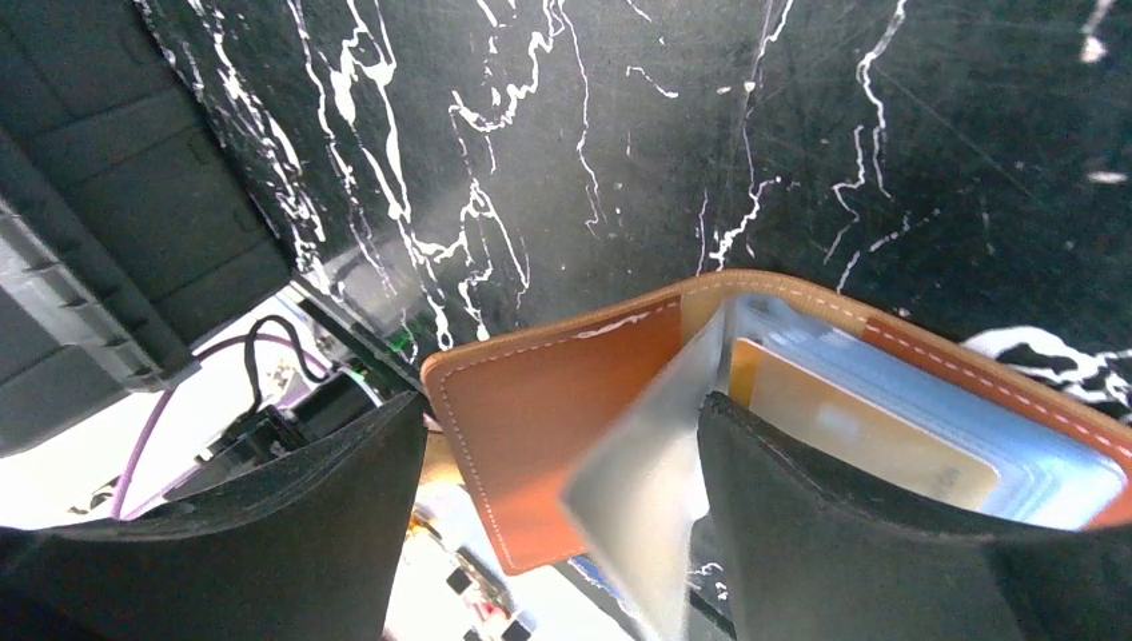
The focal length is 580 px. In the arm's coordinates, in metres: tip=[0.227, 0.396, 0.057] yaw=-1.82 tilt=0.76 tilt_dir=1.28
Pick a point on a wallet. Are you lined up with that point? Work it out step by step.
Wallet: pixel (531, 390)
Where the gripper would land if lowered straight down: (559, 400)
Offset right in the picture ≈ -0.003 m
Offset up in the picture ≈ 0.011 m
Picture right, in the arm's axes = (cos(yaw), sin(yaw)) = (cos(-1.82), sin(-1.82)) = (-0.247, -0.969)
Picture up, in the arm's axes = (-sin(yaw), cos(yaw)) = (0.969, -0.247)
Move = offset right × picture right + offset up × picture up = -0.003 × (-0.247, -0.969) + 0.011 × (0.969, -0.247) = (0.011, 0.000) m
New position = tip + move = (0.227, 0.396) + (0.011, 0.000) = (0.238, 0.396) m
Length of the move = √(0.011² + 0.000²) = 0.011 m
Lined up (within 0.02 m)? 0.011 < 0.02, so yes
